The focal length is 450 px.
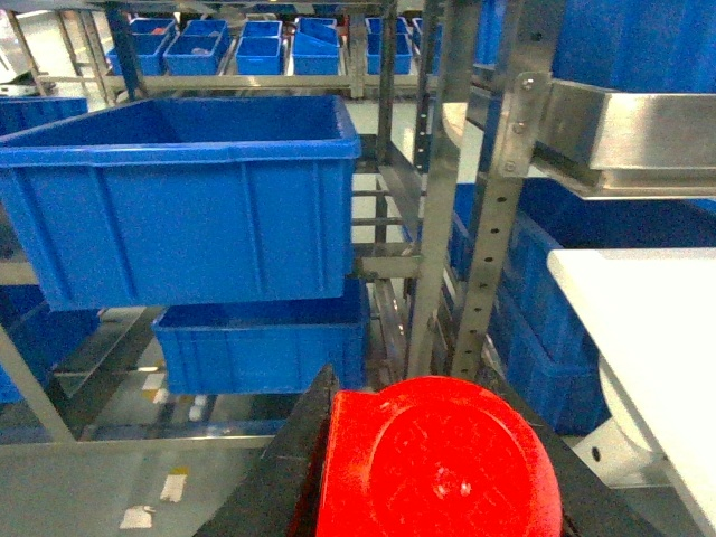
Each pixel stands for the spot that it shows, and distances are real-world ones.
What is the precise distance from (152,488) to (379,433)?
1.153 m

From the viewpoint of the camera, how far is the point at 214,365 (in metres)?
0.881

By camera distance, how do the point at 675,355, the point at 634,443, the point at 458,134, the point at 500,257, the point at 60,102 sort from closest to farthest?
1. the point at 675,355
2. the point at 634,443
3. the point at 458,134
4. the point at 500,257
5. the point at 60,102

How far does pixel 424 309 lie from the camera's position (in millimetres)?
678

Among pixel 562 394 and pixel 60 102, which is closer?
pixel 562 394

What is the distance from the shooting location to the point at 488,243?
2.116 ft

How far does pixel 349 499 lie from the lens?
62 millimetres

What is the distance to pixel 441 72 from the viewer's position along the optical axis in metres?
0.497

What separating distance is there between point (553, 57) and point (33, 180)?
52.9cm

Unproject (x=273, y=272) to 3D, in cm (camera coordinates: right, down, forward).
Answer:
(-9.4, -0.7, 45.6)

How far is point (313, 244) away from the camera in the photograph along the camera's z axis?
44.7cm

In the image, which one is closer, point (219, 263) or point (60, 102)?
point (219, 263)

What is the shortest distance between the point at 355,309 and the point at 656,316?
2.094 ft

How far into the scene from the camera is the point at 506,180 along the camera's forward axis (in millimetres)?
587

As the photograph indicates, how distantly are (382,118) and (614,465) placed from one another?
88.9 cm

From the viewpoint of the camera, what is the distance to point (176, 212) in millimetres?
412

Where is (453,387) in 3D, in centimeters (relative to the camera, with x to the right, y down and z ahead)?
(1.4, 1.7, 7.1)

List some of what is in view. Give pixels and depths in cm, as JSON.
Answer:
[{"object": "white tabletop", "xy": [649, 337], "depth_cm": 39.0}, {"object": "glossy red plastic brick", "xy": [436, 463], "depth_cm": 6.3}]
